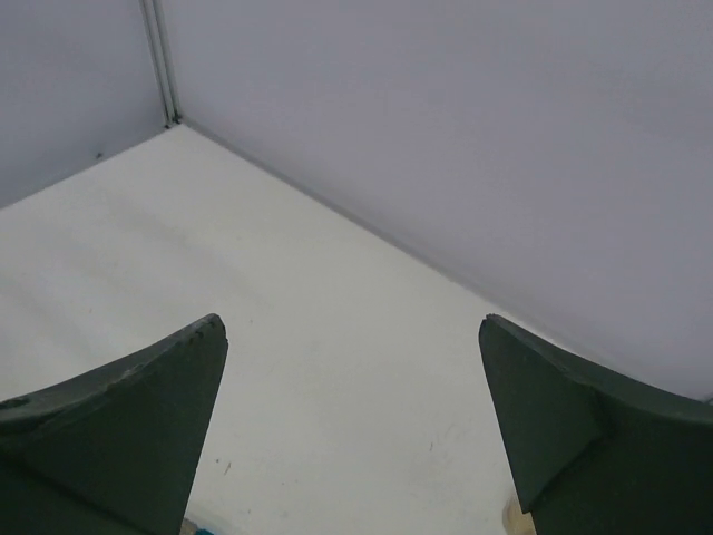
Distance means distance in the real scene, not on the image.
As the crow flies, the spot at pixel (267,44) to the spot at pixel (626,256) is 685 mm.
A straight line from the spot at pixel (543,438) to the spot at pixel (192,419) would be 89 mm long.
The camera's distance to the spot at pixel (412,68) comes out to 640 mm.
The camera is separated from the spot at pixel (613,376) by 90 mm.
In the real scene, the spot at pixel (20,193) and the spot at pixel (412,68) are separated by 753 mm, point to point.
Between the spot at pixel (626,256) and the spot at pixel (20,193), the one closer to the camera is the spot at pixel (626,256).
